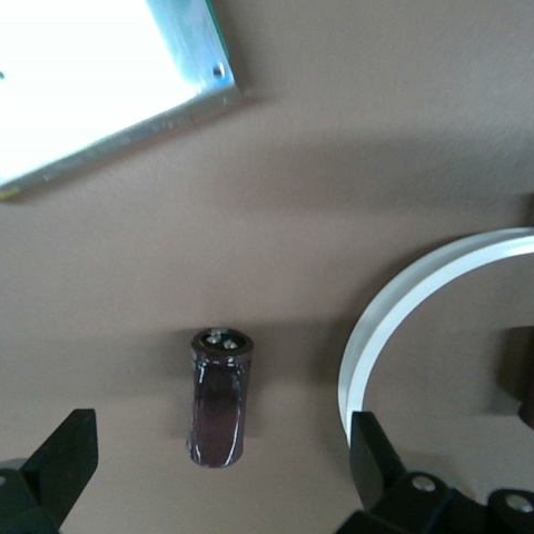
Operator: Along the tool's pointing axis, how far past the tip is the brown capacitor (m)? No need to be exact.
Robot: 0.04 m
